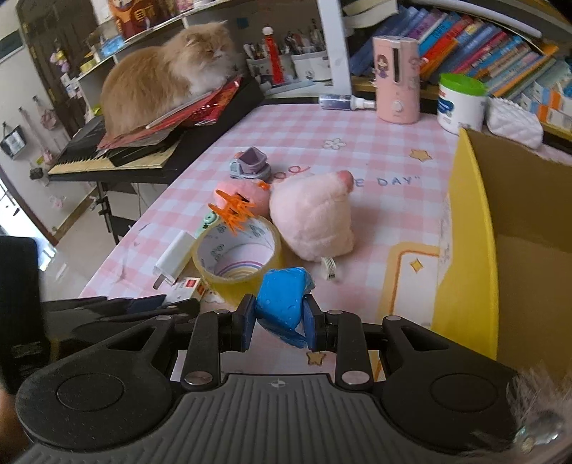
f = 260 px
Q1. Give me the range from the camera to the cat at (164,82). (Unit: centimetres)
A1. Approx. 51 centimetres

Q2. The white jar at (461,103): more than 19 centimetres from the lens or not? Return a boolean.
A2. True

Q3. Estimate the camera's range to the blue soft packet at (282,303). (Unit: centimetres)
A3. Approx. 13 centimetres

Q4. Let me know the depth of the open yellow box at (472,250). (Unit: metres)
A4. Approx. 0.13 metres

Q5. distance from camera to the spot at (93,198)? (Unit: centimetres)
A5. Approx. 212 centimetres

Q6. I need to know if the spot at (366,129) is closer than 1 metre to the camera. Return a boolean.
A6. True

